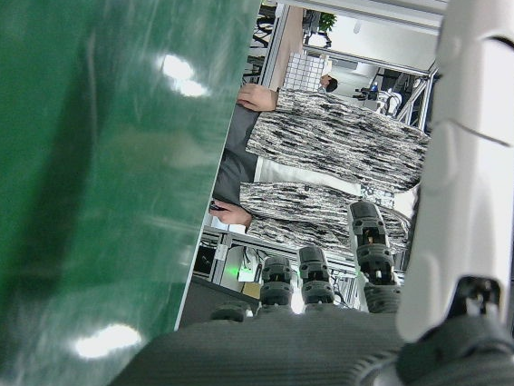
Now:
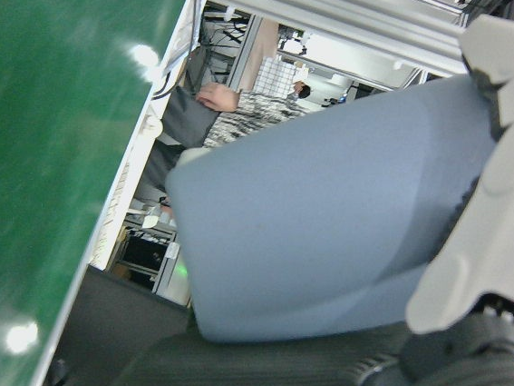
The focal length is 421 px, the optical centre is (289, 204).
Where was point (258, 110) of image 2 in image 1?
[298, 106]
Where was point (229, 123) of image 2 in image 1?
[270, 122]
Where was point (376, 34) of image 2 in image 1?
[433, 13]
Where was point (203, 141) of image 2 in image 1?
[246, 142]
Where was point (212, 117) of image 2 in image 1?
[252, 118]
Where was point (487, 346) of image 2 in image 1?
on the gripper
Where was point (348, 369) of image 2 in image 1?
on the gripper
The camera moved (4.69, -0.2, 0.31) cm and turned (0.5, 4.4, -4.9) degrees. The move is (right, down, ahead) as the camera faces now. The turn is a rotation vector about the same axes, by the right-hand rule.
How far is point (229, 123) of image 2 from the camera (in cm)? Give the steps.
In image 1: (270, 122)
Lens distortion: small
Without the rotation = (270, 122) rotated by (-0.5, -4.4, 4.9) degrees = (244, 123)
Parallax in x = 244 - 229 = 15 px
Pixels from centre = 244 - 289 = -45 px
Depth = (focal length * move right - pixels from centre * move ahead) / parallax = (421 * 4.69 - (-45) * 0.31) / 15 = (1974.49 - (-13.95)) / 15 = 1988.44 / 15 = 132.6 cm
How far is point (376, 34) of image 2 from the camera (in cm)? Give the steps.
In image 1: (433, 13)
Lens distortion: small
Without the rotation = (433, 13) rotated by (-0.5, -4.4, 4.9) degrees = (412, 33)
Parallax in x = 412 - 376 = 36 px
Pixels from centre = 412 - 289 = 123 px
Depth = (focal length * move right - pixels from centre * move ahead) / parallax = (421 * 4.69 - 123 * 0.31) / 36 = (1974.49 - 38.13) / 36 = 1936.36 / 36 = 53.8 cm
